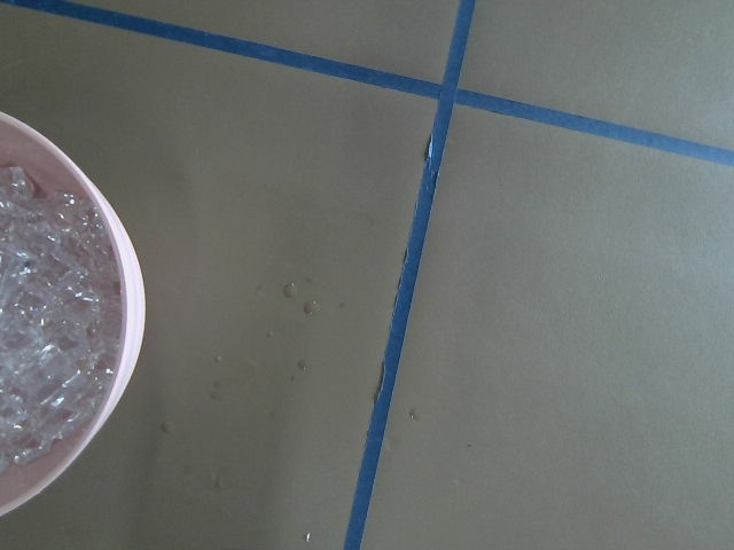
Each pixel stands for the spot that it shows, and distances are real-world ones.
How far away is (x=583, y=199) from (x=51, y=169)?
31.8 cm

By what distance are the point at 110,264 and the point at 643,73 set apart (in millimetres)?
358

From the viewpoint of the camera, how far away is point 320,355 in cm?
33.9

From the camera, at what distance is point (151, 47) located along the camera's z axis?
342 millimetres

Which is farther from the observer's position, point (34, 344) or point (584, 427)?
point (584, 427)

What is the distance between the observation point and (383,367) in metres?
0.34

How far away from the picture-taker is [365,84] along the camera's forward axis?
346 mm

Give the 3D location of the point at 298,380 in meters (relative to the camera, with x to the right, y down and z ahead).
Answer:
(-0.044, 0.069, 0.338)

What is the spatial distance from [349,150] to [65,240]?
6.90 inches

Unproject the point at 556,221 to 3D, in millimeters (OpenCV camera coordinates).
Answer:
(123, -34, 347)

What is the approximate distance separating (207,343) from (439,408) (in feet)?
0.51

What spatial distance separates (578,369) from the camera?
1.130 ft

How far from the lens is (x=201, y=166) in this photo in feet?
1.12

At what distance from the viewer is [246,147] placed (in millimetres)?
342

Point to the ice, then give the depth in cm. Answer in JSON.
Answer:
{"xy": [41, 311], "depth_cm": 28.9}

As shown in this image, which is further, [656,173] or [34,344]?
[656,173]

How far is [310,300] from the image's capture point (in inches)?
13.37
